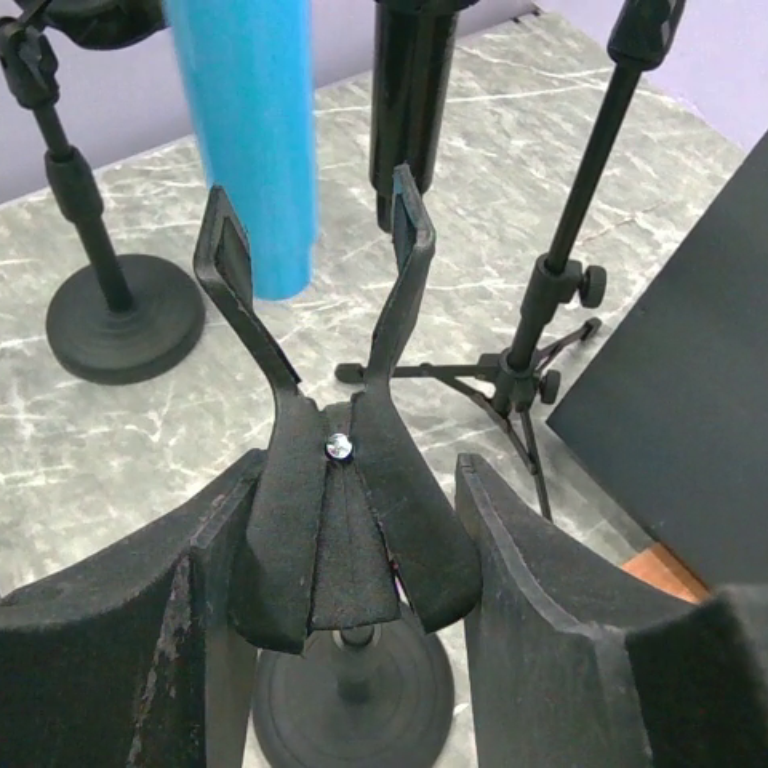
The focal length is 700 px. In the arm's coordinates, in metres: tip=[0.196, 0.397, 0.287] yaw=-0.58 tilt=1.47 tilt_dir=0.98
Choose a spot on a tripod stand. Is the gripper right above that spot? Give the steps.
Tripod stand: at (512, 368)
Spot straight below the gripper: (364, 468)
Error right in the image ≈ 0.086 m
Error up in the image ≈ 0.172 m
Image right, in the arm's axes = (cos(yaw), sin(yaw)) = (cos(-0.58), sin(-0.58)) = (0.836, -0.548)
Image up, in the arm's axes = (-sin(yaw), cos(yaw)) = (0.548, 0.836)
Move = error right × image right + error up × image up = 0.086 × (0.836, -0.548) + 0.172 × (0.548, 0.836) = (0.166, 0.097) m
Target = tip + move = (0.196, 0.397) + (0.166, 0.097) = (0.362, 0.494) m
Distance to move = √(0.166² + 0.097²) = 0.192 m
Lined up (within 0.02 m)? 0.192 ≥ 0.02, so no
